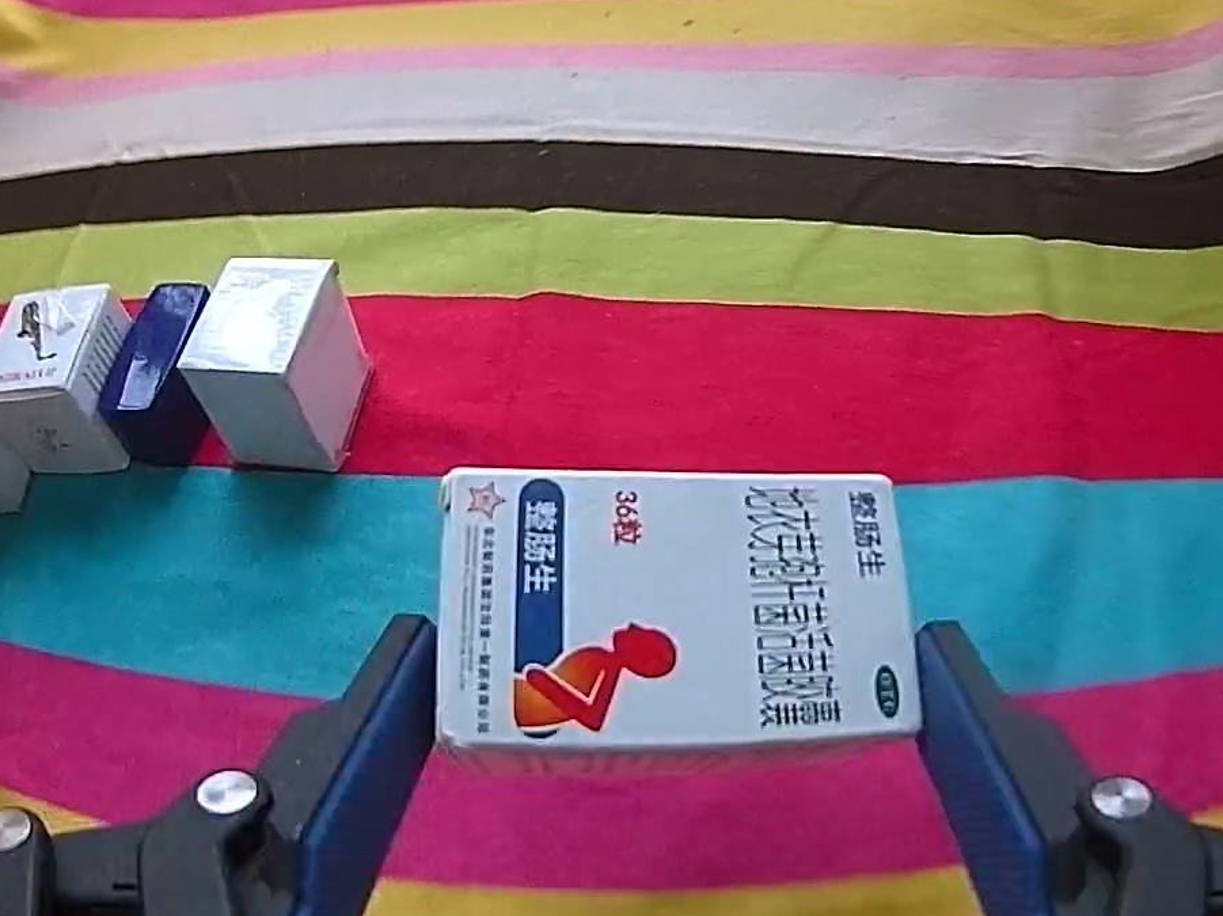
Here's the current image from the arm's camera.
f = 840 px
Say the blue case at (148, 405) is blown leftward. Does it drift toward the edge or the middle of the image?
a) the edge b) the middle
a
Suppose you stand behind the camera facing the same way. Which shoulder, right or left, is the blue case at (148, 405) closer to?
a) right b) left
b
